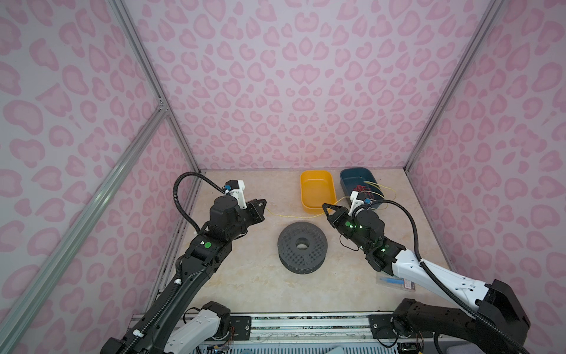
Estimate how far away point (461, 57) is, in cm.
83.3
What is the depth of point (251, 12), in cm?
74.4
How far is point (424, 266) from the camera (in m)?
0.51
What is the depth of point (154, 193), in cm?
91.3
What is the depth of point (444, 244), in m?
0.99
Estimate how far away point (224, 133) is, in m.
1.08
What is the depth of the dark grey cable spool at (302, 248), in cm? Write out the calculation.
Edge pixels: (302, 221), (302, 274)
Real span ≈ 20.9 cm
Apparent span = 274 - 221 = 53 px
Focal length ≈ 220 px
Depth = focal length × real span / apparent span = 220 × 20.9 / 53 = 86.8 cm
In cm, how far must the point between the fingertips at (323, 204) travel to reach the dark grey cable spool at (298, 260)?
24.3
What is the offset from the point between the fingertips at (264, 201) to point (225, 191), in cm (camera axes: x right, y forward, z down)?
-9.6, -12.1, -3.4
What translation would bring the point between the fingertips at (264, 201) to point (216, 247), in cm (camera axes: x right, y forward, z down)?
-8.4, -22.5, 9.4
